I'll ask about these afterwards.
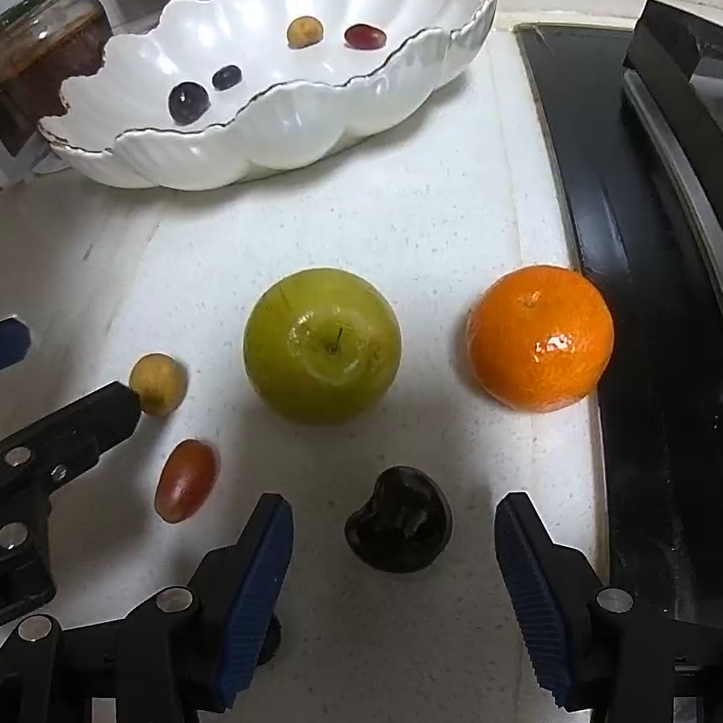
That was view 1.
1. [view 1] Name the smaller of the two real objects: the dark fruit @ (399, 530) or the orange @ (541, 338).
the dark fruit
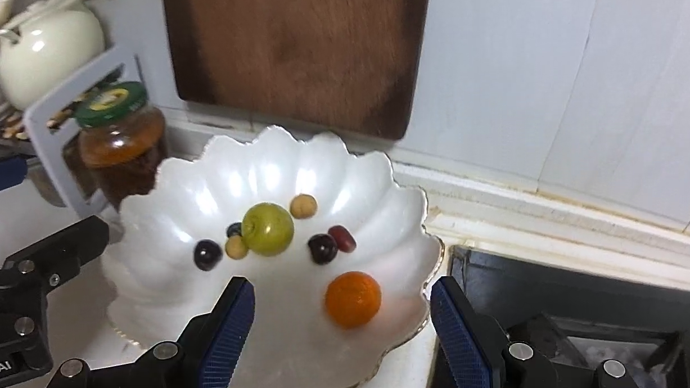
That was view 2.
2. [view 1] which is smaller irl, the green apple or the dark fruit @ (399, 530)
the dark fruit
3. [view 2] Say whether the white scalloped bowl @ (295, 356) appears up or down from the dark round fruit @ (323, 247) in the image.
down
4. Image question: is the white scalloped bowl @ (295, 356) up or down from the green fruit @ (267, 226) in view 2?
down
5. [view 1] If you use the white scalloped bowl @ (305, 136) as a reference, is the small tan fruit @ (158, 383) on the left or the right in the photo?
left
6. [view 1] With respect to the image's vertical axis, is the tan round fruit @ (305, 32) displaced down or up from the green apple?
up
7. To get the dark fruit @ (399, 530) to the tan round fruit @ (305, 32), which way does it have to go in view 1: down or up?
up
